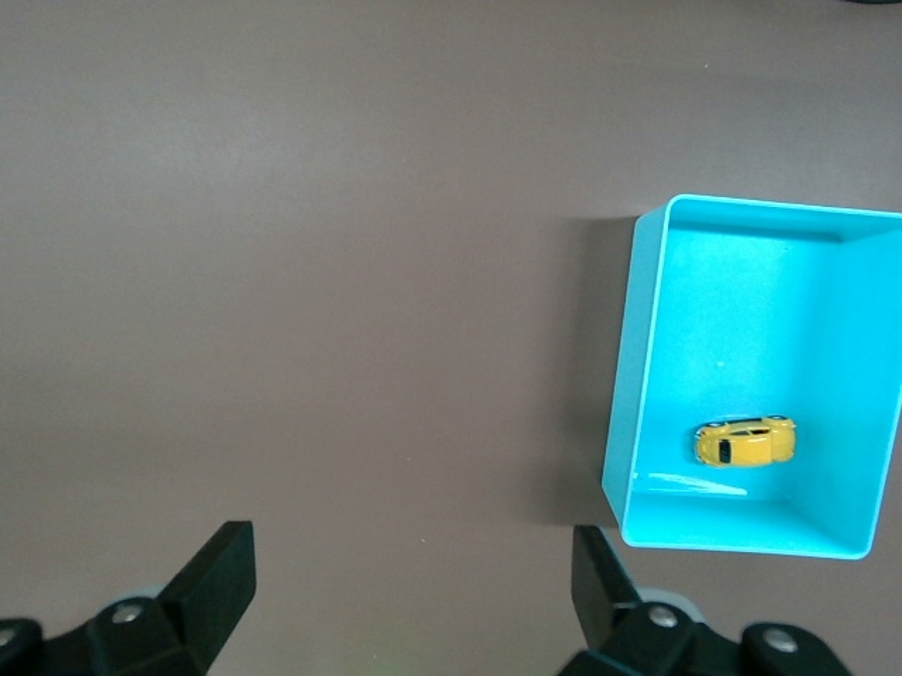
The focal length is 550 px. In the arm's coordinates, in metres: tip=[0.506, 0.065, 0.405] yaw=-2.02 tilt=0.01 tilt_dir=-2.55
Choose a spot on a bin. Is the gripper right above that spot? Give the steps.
Bin: at (629, 382)
Going straight down, the gripper lands at: (435, 349)
Error right in the picture ~ 0.188 m
Error up in the picture ~ -0.029 m
Picture right, in the arm's axes = (cos(yaw), sin(yaw)) = (cos(-2.02), sin(-2.02)) = (-0.434, -0.901)
Picture up, in the arm's axes = (-sin(yaw), cos(yaw)) = (0.901, -0.434)
Move = error right * picture right + error up * picture up = 0.188 * (-0.434, -0.901) + (-0.029) * (0.901, -0.434) = (-0.108, -0.157) m
Target = tip + move = (0.506, 0.065) + (-0.108, -0.157) = (0.398, -0.092) m
Length of the move = sqrt((-0.108)**2 + (-0.157)**2) = 0.191 m
Lined up (within 0.02 m)? 0.191 >= 0.02, so no
